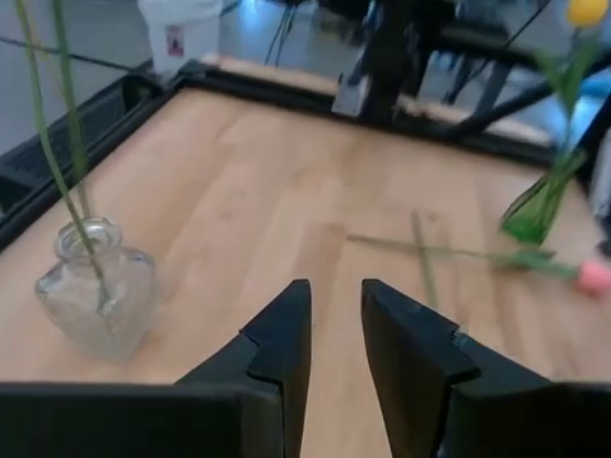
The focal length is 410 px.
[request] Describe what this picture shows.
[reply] A black two-fingered gripper is held over a pale work surface with flower stems lying on it and more stems standing in small containers on either side.
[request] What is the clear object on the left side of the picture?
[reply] A small glass vase
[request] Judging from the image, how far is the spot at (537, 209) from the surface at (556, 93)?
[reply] Estimated: 6.3 inches.
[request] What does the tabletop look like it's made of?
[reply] It looks like it's made of light-coloured wood.
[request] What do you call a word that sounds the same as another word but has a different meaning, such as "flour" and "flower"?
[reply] It's called a homophone.
